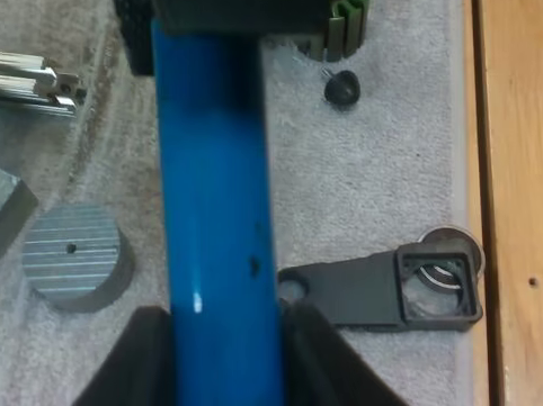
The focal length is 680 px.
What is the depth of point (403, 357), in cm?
31.4
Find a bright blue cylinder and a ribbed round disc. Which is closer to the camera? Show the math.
Bright blue cylinder: pixel (211, 93), depth ≈ 8.9 cm
Ribbed round disc: pixel (78, 264), depth ≈ 32.5 cm
Comparison: 8.9 < 32.5
Closer to the camera: bright blue cylinder
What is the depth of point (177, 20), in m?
0.085
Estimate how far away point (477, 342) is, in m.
0.313
